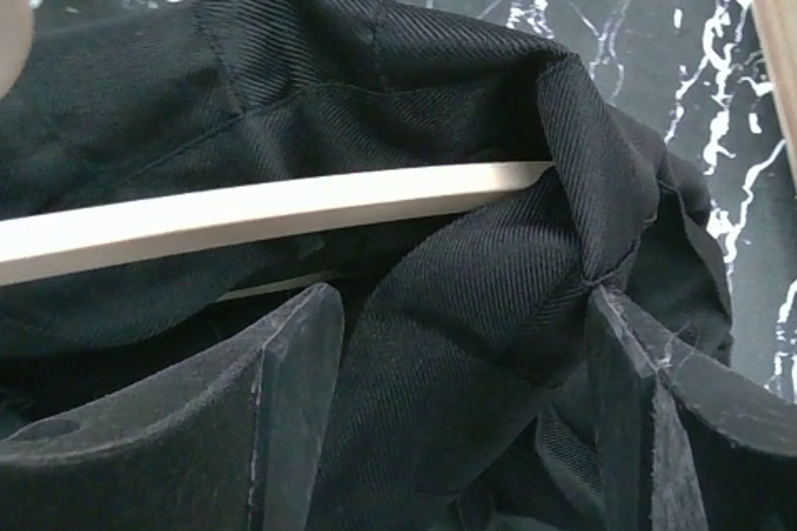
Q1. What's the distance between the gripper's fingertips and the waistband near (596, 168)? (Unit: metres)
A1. 0.039 m

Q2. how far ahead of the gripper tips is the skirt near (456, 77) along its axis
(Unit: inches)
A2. 1.4 in

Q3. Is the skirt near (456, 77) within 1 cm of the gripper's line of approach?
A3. no

